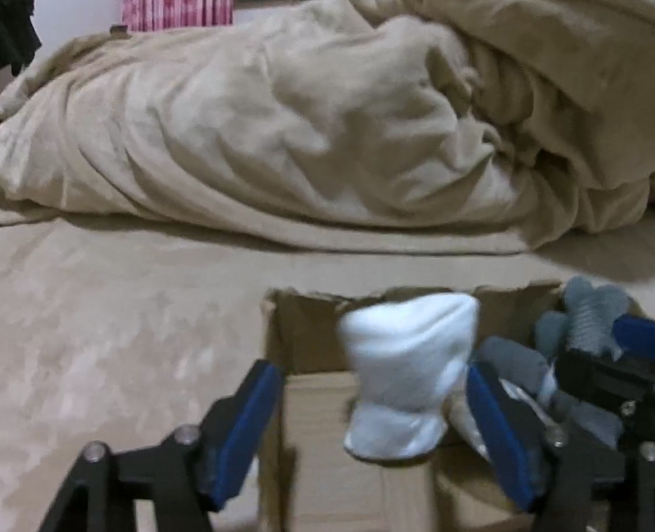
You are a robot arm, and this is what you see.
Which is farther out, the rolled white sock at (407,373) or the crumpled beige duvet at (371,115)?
Farther: the crumpled beige duvet
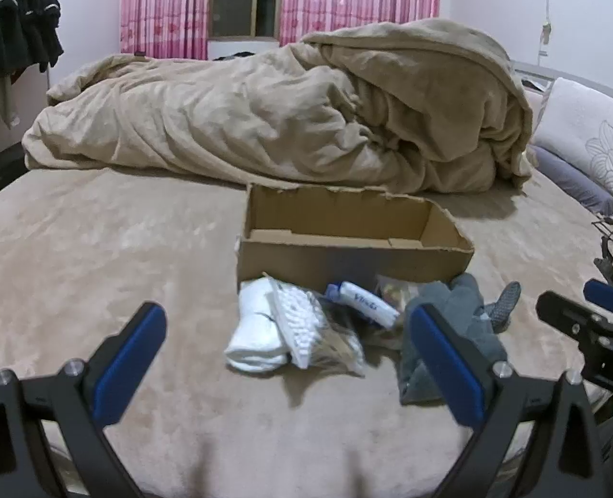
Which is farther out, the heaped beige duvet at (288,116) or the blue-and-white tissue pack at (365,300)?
Farther: the heaped beige duvet
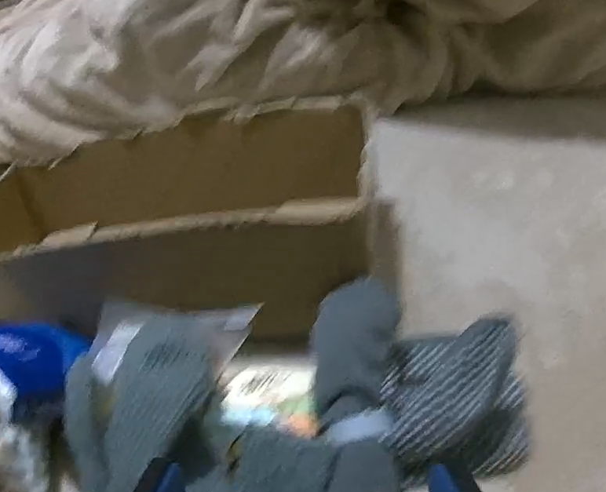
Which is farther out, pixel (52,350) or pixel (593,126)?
Farther: pixel (593,126)
